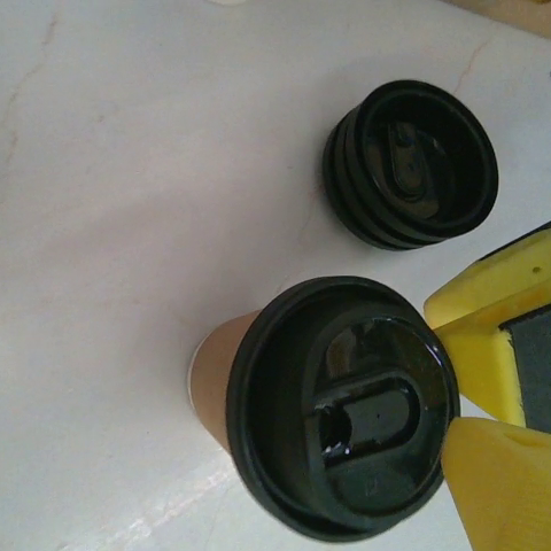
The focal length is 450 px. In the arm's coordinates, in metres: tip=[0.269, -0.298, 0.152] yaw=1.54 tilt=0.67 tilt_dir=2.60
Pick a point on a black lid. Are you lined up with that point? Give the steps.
Black lid: pixel (342, 396)
Going straight down, the gripper lands at: (117, 381)
Error right in the picture ≈ 0.051 m
Error up in the picture ≈ 0.004 m
Picture right, in the arm's axes = (cos(yaw), sin(yaw)) = (cos(1.54), sin(1.54)) = (0.031, 1.000)
Picture up, in the arm's axes = (-sin(yaw), cos(yaw)) = (-1.000, 0.031)
Move = error right × picture right + error up × picture up = 0.051 × (0.031, 1.000) + 0.004 × (-1.000, 0.031) = (-0.002, 0.051) m
Goal = tip + move = (0.269, -0.298) + (-0.002, 0.051) = (0.267, -0.247) m
Distance to move = √((-0.002)² + 0.051²) = 0.051 m
Lined up (within 0.02 m)? 0.051 ≥ 0.02, so no
